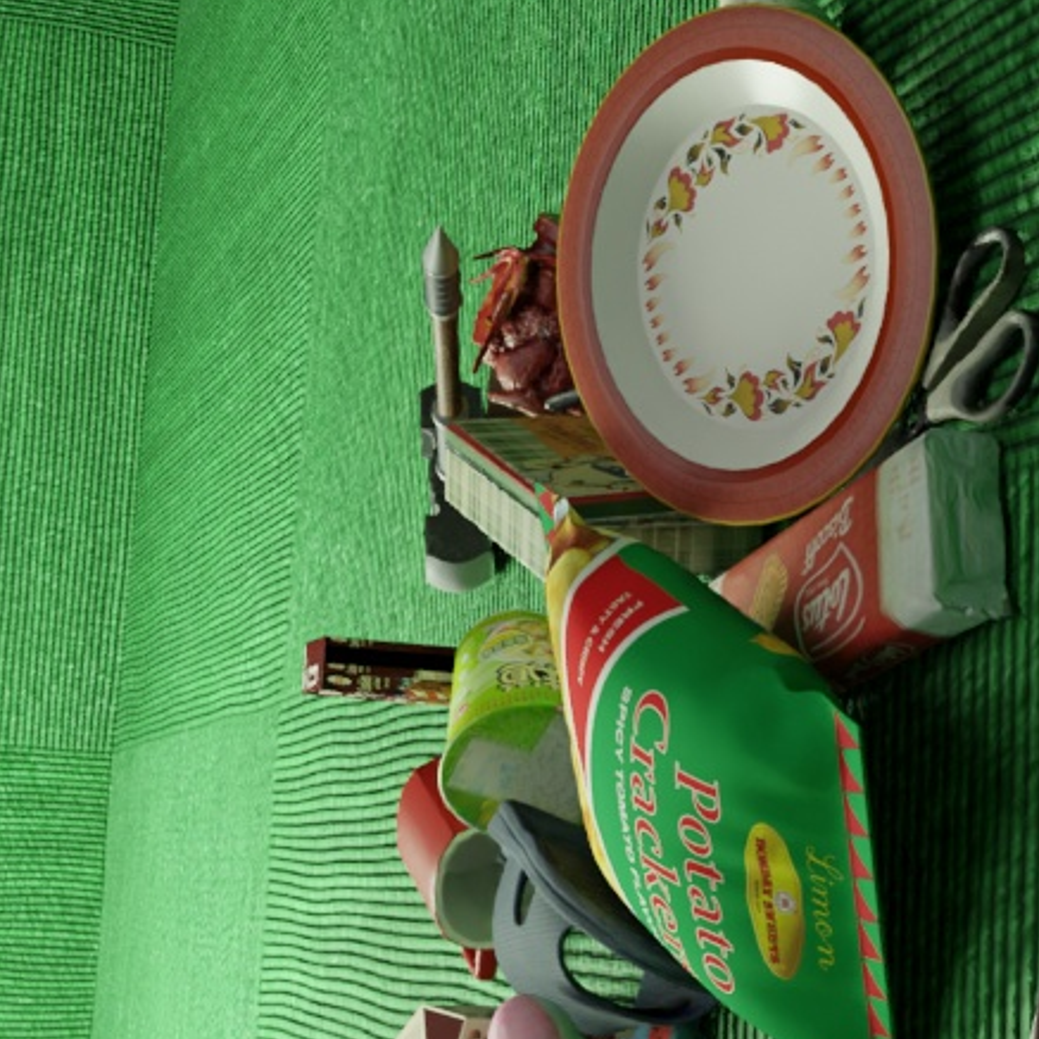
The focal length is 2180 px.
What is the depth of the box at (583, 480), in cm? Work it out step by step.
Opposite edges: (457, 421), (708, 581)
True span: about 15.1 cm
Span in pixels = sqrt((708 - 457)^2 + (581 - 421)^2) = 298 px
Depth = focal length * true span / span in pixels = 2180 * 15.1 / 298 = 110.5 cm
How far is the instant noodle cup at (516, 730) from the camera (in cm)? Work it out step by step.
Opposite edges: (521, 609), (550, 814)
True span: about 11.7 cm
Span in pixels = sqrt((550 - 521)^2 + (814 - 609)^2) = 207 px
Depth = focal length * true span / span in pixels = 2180 * 11.7 / 207 = 123.2 cm
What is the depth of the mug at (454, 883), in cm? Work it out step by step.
Opposite edges: (400, 790), (497, 966)
True span: about 11.9 cm
Span in pixels = sqrt((497 - 400)^2 + (966 - 790)^2) = 201 px
Depth = focal length * true span / span in pixels = 2180 * 11.9 / 201 = 129.1 cm
